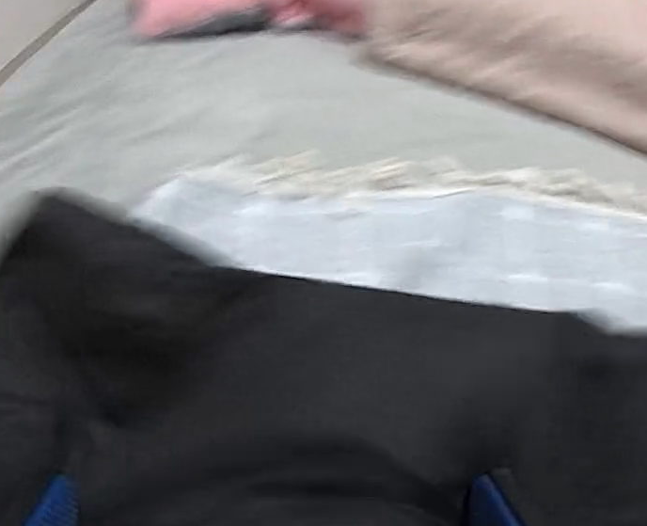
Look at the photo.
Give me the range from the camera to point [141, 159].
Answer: Around 45.6cm.
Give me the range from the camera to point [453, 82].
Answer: Around 60.8cm.
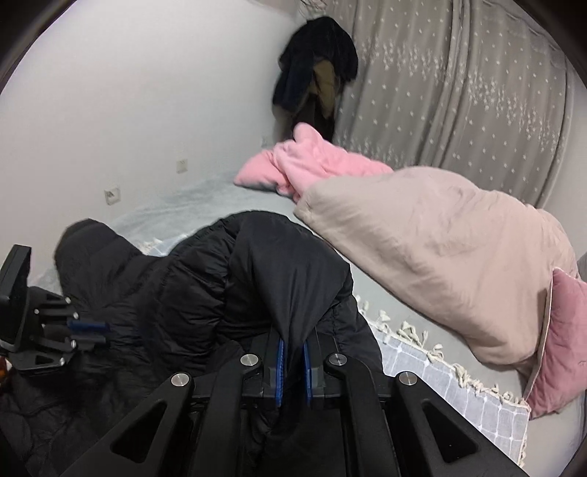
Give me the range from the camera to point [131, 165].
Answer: Around 92.3cm.
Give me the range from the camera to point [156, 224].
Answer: Around 53.3cm.
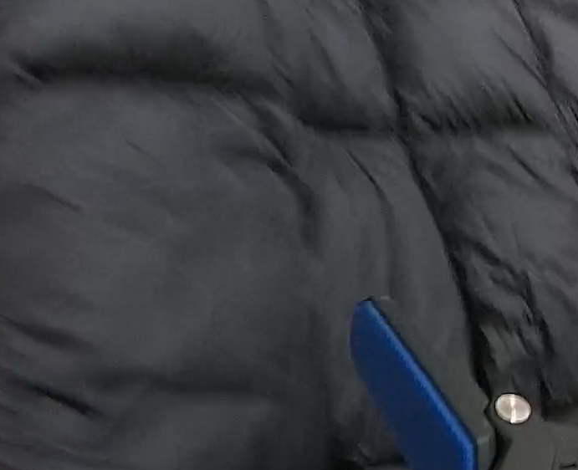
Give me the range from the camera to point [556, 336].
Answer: Around 29.1cm.
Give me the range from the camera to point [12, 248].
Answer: Around 14.4cm.
